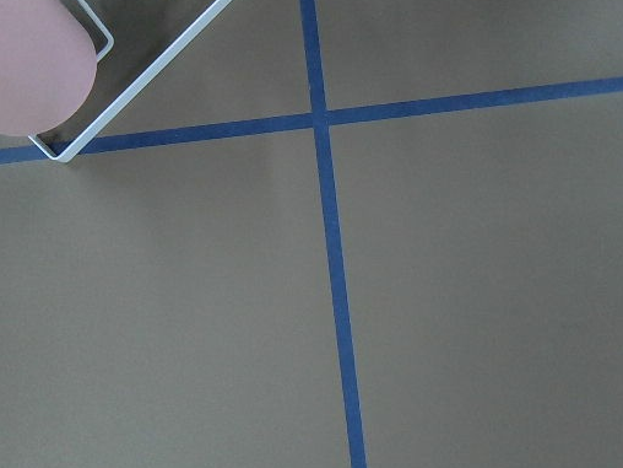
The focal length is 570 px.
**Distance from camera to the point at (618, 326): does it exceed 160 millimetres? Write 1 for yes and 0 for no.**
1

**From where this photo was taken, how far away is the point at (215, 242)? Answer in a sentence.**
As far as I can tell, the point at (215, 242) is 379 millimetres from the camera.

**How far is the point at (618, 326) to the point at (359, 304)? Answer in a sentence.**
As the crow flies, the point at (618, 326) to the point at (359, 304) is 170 millimetres.

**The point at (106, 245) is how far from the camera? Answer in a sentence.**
Along the camera's viewing axis, the point at (106, 245) is 380 millimetres out.

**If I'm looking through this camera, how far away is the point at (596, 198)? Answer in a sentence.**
The range from the camera to the point at (596, 198) is 373 millimetres.

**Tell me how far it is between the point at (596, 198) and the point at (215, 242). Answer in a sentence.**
The actual distance between the point at (596, 198) and the point at (215, 242) is close to 252 millimetres.

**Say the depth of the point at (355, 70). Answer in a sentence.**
The point at (355, 70) lies at roughly 378 millimetres from the camera.

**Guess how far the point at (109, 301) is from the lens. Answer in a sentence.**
In this image, the depth of the point at (109, 301) is roughly 380 millimetres.

